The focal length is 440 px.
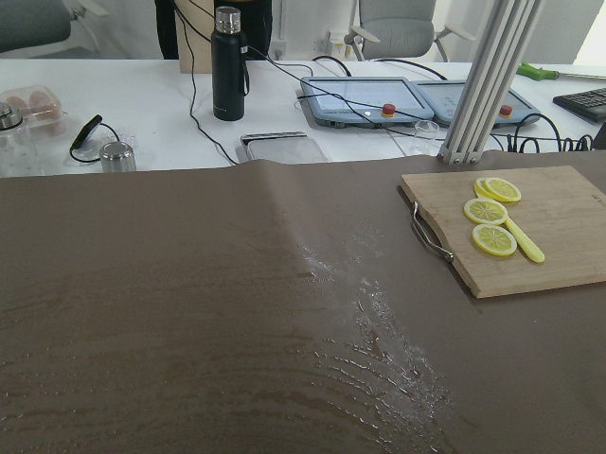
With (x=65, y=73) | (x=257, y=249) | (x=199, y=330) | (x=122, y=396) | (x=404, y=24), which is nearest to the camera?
(x=122, y=396)

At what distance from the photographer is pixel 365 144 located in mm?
984

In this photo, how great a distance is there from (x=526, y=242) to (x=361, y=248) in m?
0.219

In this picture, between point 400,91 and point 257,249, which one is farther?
point 400,91

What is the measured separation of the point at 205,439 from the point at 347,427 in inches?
4.93

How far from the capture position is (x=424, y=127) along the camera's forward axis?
3.487 ft

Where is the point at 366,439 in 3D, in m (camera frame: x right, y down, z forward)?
(0.056, 0.187, 0.391)

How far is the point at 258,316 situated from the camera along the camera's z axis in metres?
0.478

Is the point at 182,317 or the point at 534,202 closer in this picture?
the point at 182,317

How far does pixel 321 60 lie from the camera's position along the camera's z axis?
1.314 metres

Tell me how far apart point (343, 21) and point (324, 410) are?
2505mm

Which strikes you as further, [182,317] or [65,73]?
[65,73]

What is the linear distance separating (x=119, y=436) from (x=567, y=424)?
41.2 cm

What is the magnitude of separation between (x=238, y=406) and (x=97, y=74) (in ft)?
3.300

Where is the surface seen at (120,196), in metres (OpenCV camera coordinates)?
(-0.250, -0.046, 0.603)

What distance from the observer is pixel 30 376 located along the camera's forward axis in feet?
1.316

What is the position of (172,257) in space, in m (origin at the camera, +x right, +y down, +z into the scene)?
(-0.157, 0.034, 0.529)

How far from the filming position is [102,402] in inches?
15.40

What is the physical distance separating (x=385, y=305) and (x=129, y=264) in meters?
0.302

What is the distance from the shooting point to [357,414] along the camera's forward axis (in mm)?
407

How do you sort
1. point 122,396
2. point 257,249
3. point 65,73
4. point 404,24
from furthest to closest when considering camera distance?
point 404,24
point 65,73
point 257,249
point 122,396

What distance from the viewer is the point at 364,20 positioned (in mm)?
2085

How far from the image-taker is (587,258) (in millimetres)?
585
